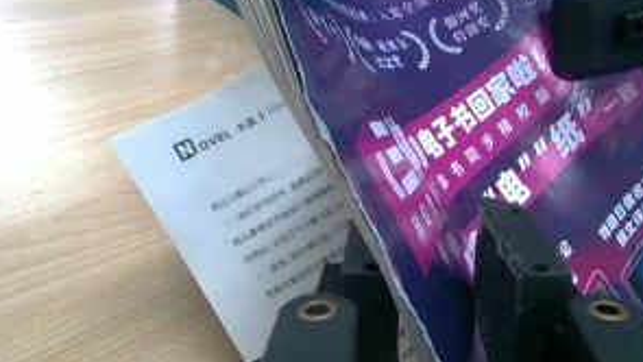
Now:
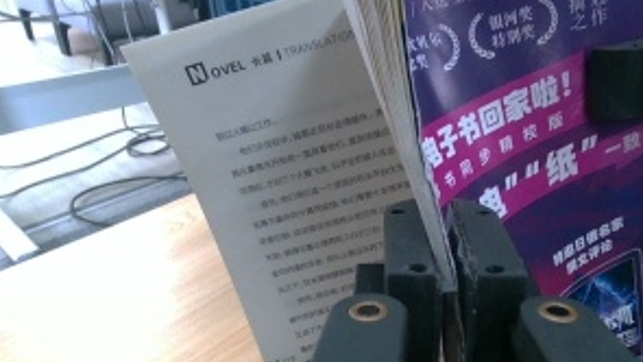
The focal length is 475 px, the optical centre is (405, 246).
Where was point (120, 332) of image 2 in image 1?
out of view
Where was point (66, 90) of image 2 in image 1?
out of view
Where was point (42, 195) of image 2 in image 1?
out of view
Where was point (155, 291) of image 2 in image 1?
[30, 39]
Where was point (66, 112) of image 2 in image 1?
out of view
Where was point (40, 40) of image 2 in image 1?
out of view
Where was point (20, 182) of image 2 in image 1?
out of view
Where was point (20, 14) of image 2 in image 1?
out of view
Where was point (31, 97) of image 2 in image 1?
out of view
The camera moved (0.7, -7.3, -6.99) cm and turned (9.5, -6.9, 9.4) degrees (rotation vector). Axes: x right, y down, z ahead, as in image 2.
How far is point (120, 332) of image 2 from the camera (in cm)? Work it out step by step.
In image 1: out of view, so can't triangulate
Depth by eye ≈ 34.0 cm
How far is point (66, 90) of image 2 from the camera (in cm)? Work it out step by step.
In image 1: out of view, so can't triangulate
Depth by eye ≈ 157.4 cm
